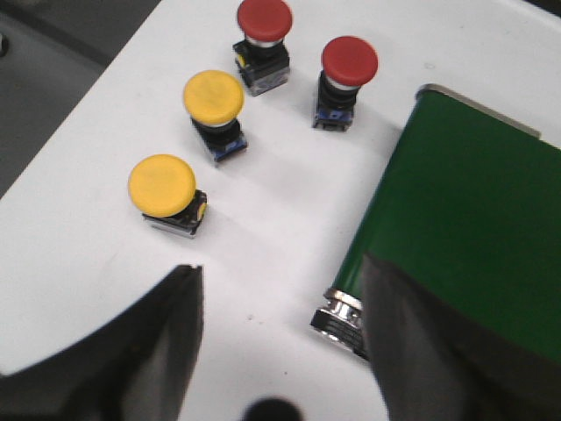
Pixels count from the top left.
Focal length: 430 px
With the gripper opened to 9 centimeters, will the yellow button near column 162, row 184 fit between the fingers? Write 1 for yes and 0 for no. 1
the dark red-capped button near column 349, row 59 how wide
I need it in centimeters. 3.7 centimeters
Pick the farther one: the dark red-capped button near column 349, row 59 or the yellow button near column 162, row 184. the dark red-capped button
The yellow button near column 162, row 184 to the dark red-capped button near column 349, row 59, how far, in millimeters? 146 millimeters
